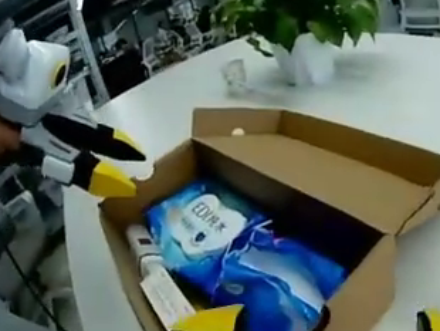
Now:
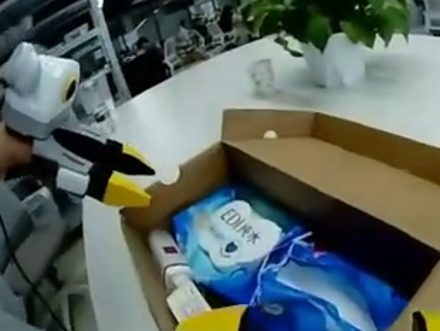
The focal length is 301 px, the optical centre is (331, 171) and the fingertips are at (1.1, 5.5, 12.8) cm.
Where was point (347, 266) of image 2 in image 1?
[301, 249]
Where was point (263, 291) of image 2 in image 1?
[225, 273]
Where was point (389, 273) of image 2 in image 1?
[336, 253]
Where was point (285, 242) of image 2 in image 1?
[247, 230]
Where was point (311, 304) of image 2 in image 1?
[267, 283]
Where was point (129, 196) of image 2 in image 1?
[114, 186]
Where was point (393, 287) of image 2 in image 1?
[342, 266]
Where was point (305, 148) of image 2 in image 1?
[270, 143]
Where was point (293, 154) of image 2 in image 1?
[258, 149]
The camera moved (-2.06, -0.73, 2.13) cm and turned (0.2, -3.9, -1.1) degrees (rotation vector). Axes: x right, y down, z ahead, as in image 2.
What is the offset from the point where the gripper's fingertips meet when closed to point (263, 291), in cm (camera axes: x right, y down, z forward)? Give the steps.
In image 1: (225, 273)
Lens distortion: significant, but it mostly cancels in the depth
With the camera's turn undone = (225, 273) rotated by (-0.2, 3.9, 1.1) degrees = (246, 270)
Disparity in y = 270 - 291 = -21 px
Pixels from centre = 270 - 171 = 99 px
Depth = (focal length * move down - pixels from centre * move ahead) / disparity = (301 * (-0.73) - 99 * 2.13) / (-21) = (-219.73 - 210.87) / (-21) = -430.6 / (-21) = 20.5 cm
Right of the camera: about -5.0 cm
Down from the camera: about 8.9 cm
From the fingertips = (right, down, depth) - fingertips = (-5.0, 8.9, 20.5) - (1.1, 5.5, 12.8) = (-6.1, 3.4, 7.7) cm
Is that point where the fingertips would close? no
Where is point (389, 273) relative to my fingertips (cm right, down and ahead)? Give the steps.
In image 1: (336, 253)
Lens distortion: too large to triangulate
Depth by eye: about 20.6 cm
Right of the camera: about 4.2 cm
Down from the camera: about 7.4 cm
From the fingertips = (right, down, depth) - fingertips = (4.2, 7.4, 20.6) - (1.1, 5.5, 12.8) = (3.1, 1.9, 7.8) cm
Is that point where the fingertips would close? no
